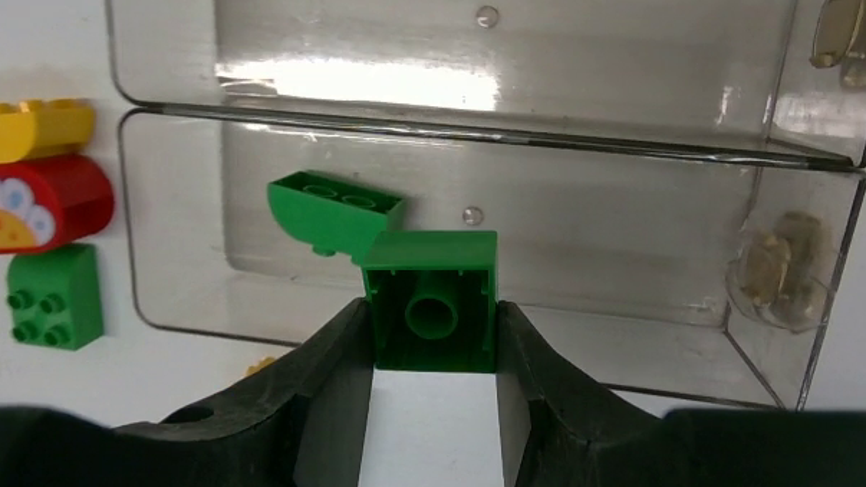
Query: If the green lego near 333,214 tows the small green plastic brick near 56,300 behind it, which way is the pair heading in the image, right or left?
Result: Right.
Query: Picture a shutter sliding up over the image from the bottom. Which gets covered first: the green lego near 333,214 or the small green plastic brick near 56,300?
Result: The small green plastic brick.
Query: Approaching the small green plastic brick near 56,300 to sweep it apart from the green lego near 333,214: come at it from the right or left, in camera terms?
Result: Right.
